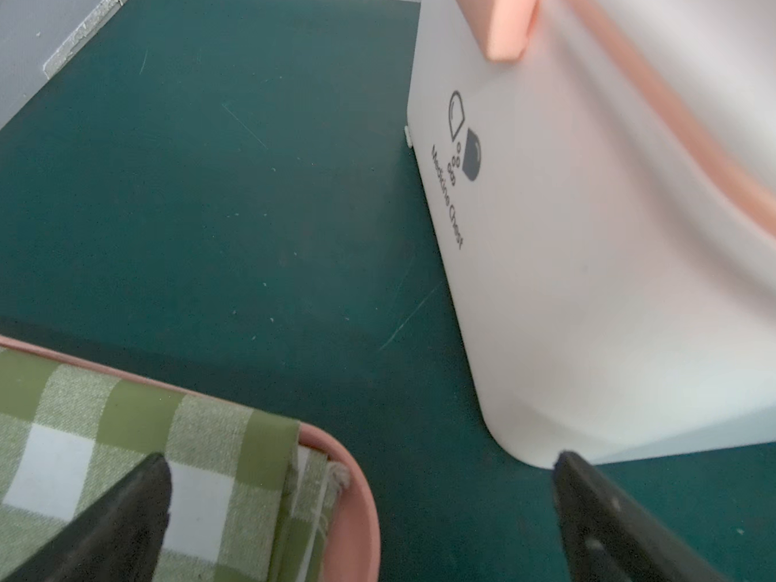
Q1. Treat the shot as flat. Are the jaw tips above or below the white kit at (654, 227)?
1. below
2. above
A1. 1. below

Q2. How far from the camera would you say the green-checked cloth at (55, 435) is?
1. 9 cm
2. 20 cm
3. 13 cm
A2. 3. 13 cm

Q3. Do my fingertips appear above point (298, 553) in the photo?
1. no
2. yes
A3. 2. yes

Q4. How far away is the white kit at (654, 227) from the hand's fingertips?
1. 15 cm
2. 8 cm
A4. 2. 8 cm

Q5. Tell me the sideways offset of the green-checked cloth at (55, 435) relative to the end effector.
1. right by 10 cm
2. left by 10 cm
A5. 2. left by 10 cm

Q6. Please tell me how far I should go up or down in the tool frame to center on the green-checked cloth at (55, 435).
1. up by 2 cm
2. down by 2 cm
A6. 2. down by 2 cm

